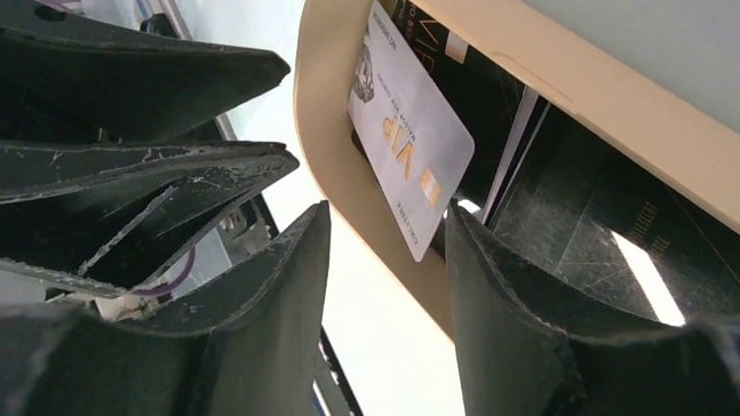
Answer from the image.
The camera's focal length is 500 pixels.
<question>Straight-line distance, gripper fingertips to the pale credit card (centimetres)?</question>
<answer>2.9 cm</answer>
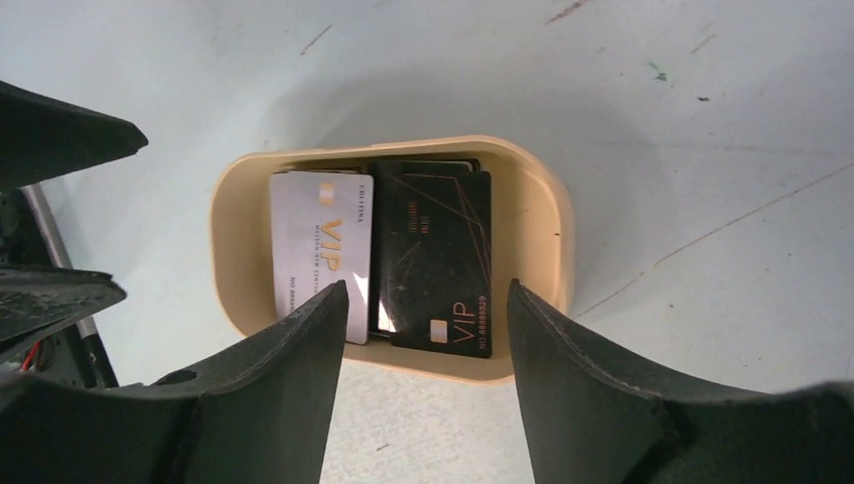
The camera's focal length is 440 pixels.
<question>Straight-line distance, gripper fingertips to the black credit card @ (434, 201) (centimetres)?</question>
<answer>6.3 cm</answer>
